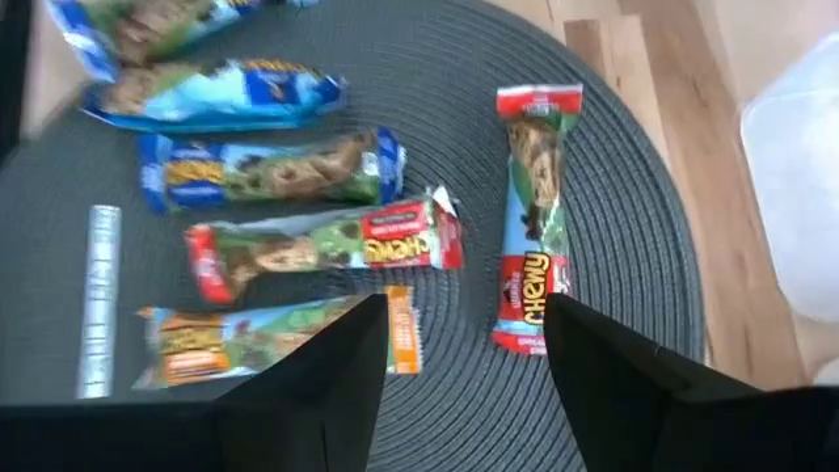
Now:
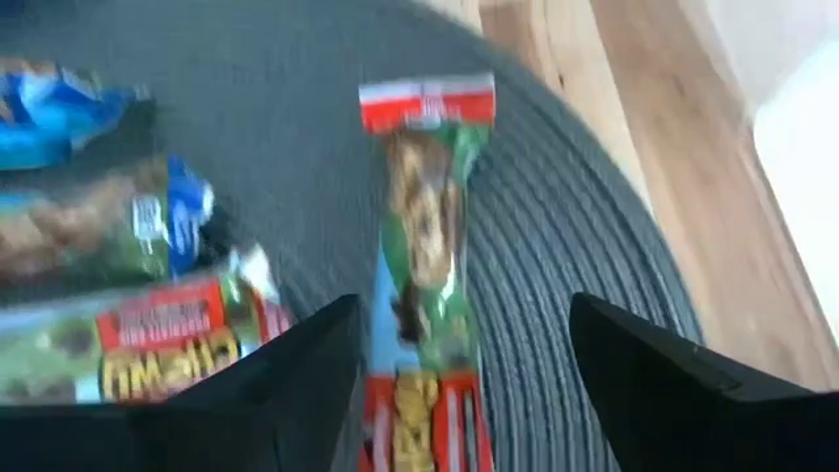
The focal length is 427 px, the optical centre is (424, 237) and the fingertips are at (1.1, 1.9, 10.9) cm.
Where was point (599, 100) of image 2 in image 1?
[642, 94]
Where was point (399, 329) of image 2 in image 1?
[526, 232]
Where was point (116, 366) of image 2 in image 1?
[371, 246]
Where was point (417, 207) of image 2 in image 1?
[537, 163]
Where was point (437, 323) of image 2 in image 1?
[548, 230]
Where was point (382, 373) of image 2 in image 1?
[515, 254]
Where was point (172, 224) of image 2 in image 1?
[382, 168]
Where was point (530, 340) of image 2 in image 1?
[591, 243]
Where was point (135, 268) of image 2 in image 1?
[363, 191]
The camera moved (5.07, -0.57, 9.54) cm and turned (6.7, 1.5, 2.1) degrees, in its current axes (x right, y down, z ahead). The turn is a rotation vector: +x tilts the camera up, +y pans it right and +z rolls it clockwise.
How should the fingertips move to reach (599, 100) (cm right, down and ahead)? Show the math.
In image 1: (642, 94)
Lens distortion: small
Without the rotation = (642, 94) rotated by (-6.7, -1.5, -2.1) degrees = (617, 142)
Disparity in y = 142 - 100 = 42 px
Pixels from centre = 142 - 237 = -95 px
Depth = (focal length × move down - pixels from centre × move ahead) / disparity = (427 × (-0.57) - (-95) × 9.54) / 42 = (-243.39 - (-906.3)) / 42 = 662.91 / 42 = 15.8 cm
Right of the camera = (x - centre x) × depth / focal length = (599 - 424) × 15.8 / 427 = 6.5 cm
Down from the camera = (y - centre y) × depth / focal length = (100 - 237) × 15.8 / 427 = -5.1 cm
From the fingertips = (right, down, depth) - fingertips = (6.5, -5.1, 15.8) - (1.1, 1.9, 10.9) = (5.4, -7.0, 4.9) cm
Between the fingers? no
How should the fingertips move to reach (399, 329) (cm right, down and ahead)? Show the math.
In image 1: (526, 232)
Lens distortion: small
Without the rotation = (526, 232) rotated by (-6.7, -1.5, -2.1) degrees = (515, 278)
Disparity in x = 515 - 399 = 116 px
Pixels from centre = 515 - 424 = 91 px
Depth = (focal length × move right - pixels from centre × move ahead) / disparity = (427 × 5.07 - 91 × 9.54) / 116 = (2164.89 - 868.14) / 116 = 1296.75 / 116 = 11.2 cm
Right of the camera = (x - centre x) × depth / focal length = (399 - 424) × 11.2 / 427 = -0.7 cm
Down from the camera = (y - centre y) × depth / focal length = (329 - 237) × 11.2 / 427 = 2.4 cm
From the fingertips = (right, down, depth) - fingertips = (-0.7, 2.4, 11.2) - (1.1, 1.9, 10.9) = (-1.8, 0.5, 0.3) cm
Between the fingers? yes
